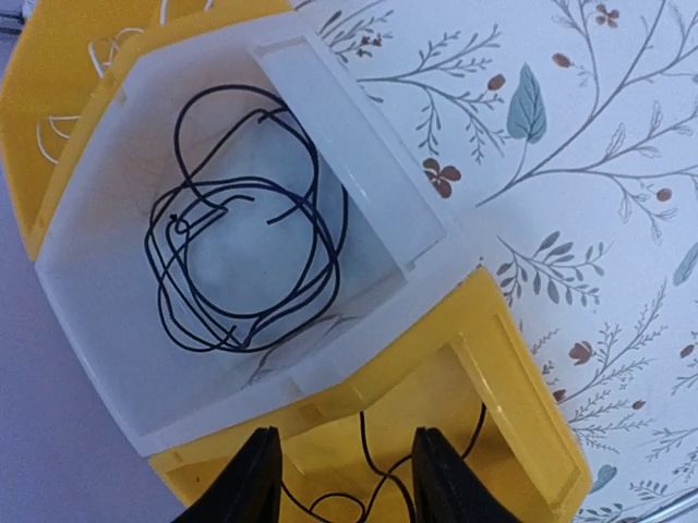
Q: how far apart pixel (608, 104) and pixel (65, 239)
Use cm. Reply in plain English.
A: distance from pixel (608, 104) to pixel (65, 239) is roughly 25.1cm
Q: How far does pixel (470, 23) lie from the point of view of this shot (cm)? Reply in plain English.
A: Seen from the camera, pixel (470, 23) lies at a depth of 13.0cm.
Q: Where along the depth axis is pixel (608, 104), counting from the camera (cm)? Reply in plain English.
A: Along the camera's viewing axis, pixel (608, 104) is 11.8cm out.
Q: pixel (65, 239) or pixel (273, 20) nearer to camera
Reply in plain English.
A: When pixel (65, 239) and pixel (273, 20) are compared by distance to the camera, the closer is pixel (273, 20).
Q: please estimate depth for pixel (657, 250)
Use cm. Reply in plain English.
A: By my estimate, pixel (657, 250) is 12.2cm from the camera.
Q: How far does the camera sit from pixel (531, 227) (cm)? Reply in plain English.
A: Looking through the camera, pixel (531, 227) is about 14.2cm away.
Q: Judging from the image, how far is pixel (531, 227) from pixel (428, 156) (cm)? Reply in plain English.
A: From pixel (531, 227) to pixel (428, 156) it is 5.3cm.
Q: Find the distance between pixel (428, 156) and the camera. Use cm. Reply in plain English.
A: Pixel (428, 156) lies at roughly 15.1cm from the camera.
